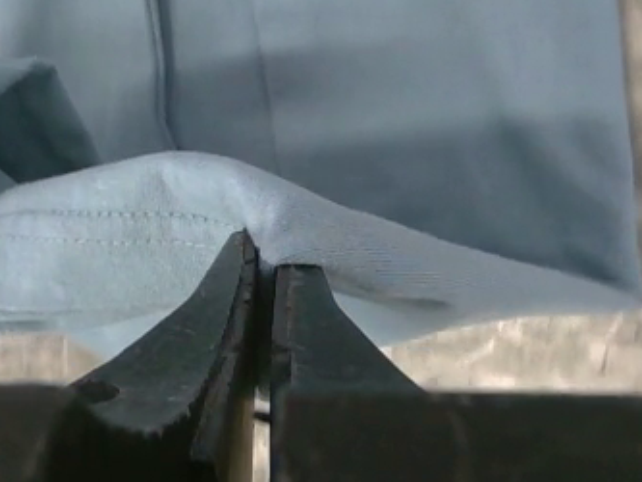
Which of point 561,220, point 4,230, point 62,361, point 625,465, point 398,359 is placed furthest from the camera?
point 62,361

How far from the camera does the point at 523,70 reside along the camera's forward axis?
10.05 inches

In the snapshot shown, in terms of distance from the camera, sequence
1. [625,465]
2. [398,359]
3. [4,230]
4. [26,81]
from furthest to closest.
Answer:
[398,359] > [26,81] > [4,230] > [625,465]

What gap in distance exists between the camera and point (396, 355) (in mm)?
310

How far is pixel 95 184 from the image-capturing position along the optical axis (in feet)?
0.601

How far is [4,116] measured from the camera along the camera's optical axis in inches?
9.30

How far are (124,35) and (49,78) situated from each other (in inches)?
3.74

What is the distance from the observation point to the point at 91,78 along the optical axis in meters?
0.330

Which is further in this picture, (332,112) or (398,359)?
(398,359)

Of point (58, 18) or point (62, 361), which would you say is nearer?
point (58, 18)

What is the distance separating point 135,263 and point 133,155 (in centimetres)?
16.2

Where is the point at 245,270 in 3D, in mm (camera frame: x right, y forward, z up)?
(-12, 120, -5)

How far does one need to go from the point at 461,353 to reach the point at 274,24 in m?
0.146

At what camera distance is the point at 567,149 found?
25.8 centimetres

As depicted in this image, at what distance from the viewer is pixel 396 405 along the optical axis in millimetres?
34

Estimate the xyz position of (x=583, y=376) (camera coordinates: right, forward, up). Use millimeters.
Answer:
(94, 282, -48)

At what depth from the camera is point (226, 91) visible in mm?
303

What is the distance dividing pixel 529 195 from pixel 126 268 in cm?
15.0

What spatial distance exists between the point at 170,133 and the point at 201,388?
0.829 ft

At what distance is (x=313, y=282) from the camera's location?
116 mm

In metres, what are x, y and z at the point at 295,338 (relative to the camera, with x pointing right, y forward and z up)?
(-0.003, 0.094, -0.012)

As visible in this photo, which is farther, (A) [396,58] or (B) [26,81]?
(A) [396,58]

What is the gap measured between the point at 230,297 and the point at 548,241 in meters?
0.185
